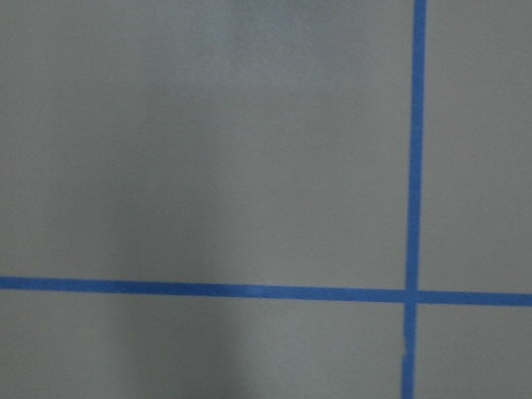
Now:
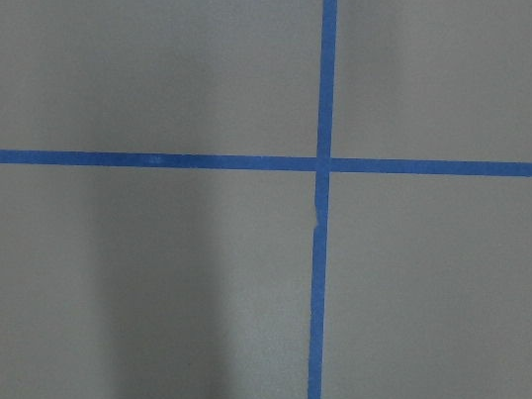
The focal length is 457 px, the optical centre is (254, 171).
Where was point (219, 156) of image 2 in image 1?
[314, 289]
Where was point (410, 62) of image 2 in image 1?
[489, 203]
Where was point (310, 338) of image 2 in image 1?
out of view
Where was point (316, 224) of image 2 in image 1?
[406, 353]
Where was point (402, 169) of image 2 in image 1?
[485, 302]
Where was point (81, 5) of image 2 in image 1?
[190, 149]
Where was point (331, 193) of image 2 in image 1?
[420, 324]
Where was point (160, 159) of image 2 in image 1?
[259, 291]
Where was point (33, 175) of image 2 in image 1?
[137, 305]
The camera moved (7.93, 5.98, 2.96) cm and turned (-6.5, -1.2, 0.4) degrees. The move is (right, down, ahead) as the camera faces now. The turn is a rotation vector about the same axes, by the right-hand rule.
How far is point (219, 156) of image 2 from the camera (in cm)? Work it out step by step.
Match in image 1: (314, 289)
Lens distortion: small
Corrected for the turn = (314, 289) rotated by (6.5, 1.2, -0.4) degrees = (323, 235)
Shift in x = 323 - 219 = 104 px
Pixels from centre = 323 - 254 = 69 px
Depth = (focal length × move right - pixels from centre × move ahead) / shift = (457 × 7.93 - 69 × 2.96) / 104 = (3624.01 - 204.24) / 104 = 3419.77 / 104 = 32.9 cm
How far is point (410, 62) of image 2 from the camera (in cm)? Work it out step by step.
Match in image 1: (489, 203)
Lens distortion: small
Corrected for the turn = (489, 203) rotated by (6.5, 1.2, -0.4) degrees = (501, 149)
Shift in x = 501 - 410 = 91 px
Pixels from centre = 501 - 254 = 247 px
Depth = (focal length × move right - pixels from centre × move ahead) / shift = (457 × 7.93 - 247 × 2.96) / 91 = (3624.01 - 731.12) / 91 = 2892.89 / 91 = 31.8 cm
